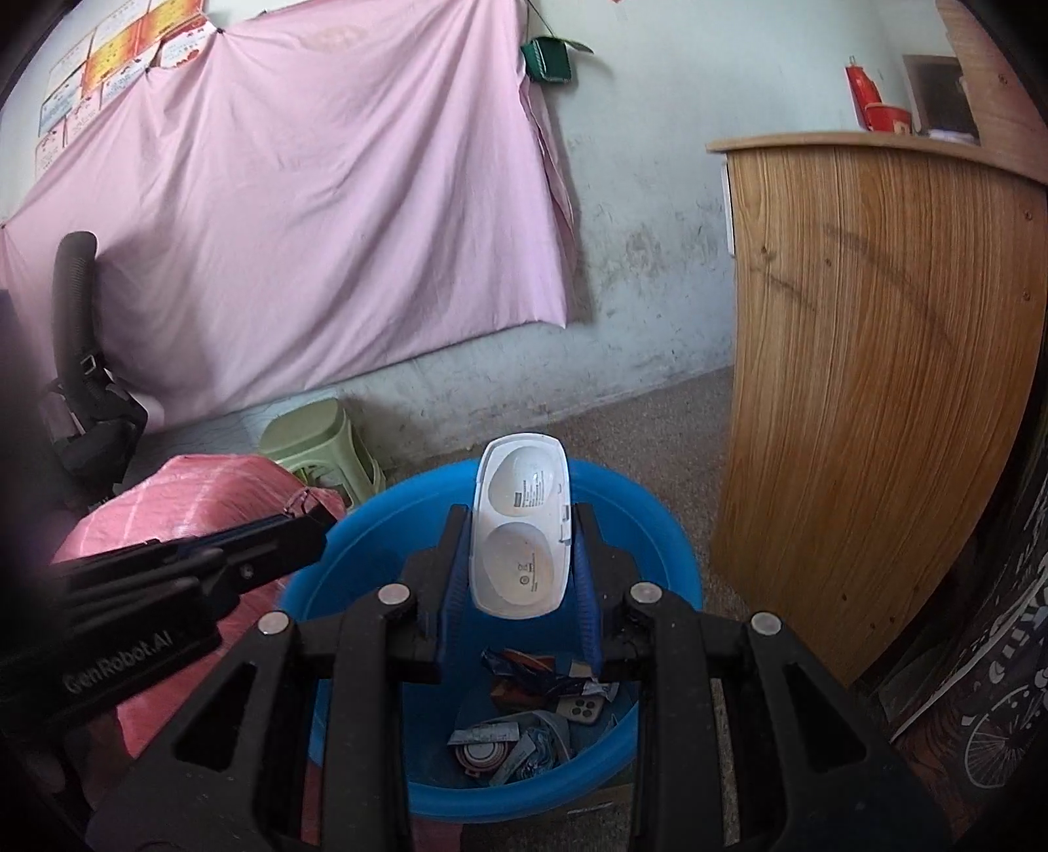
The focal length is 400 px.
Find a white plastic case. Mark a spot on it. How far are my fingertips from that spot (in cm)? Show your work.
Where the fingertips would meet: at (520, 528), depth ≈ 12.9 cm
White plastic case: at (519, 529), depth ≈ 10.3 cm
Ahead = object depth − fingertip depth = 10.3 − 12.9 = -2.6 cm
Right of the fingertips ≈ 0.0 cm
Down from the fingertips ≈ -0.7 cm
Distance = √(ahead² + right² + down²) = √((-2.6)² + 0.0² + (-0.7)²) = 2.7 cm
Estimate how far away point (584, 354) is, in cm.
118.6
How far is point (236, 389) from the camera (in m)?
0.90
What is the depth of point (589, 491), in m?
0.28
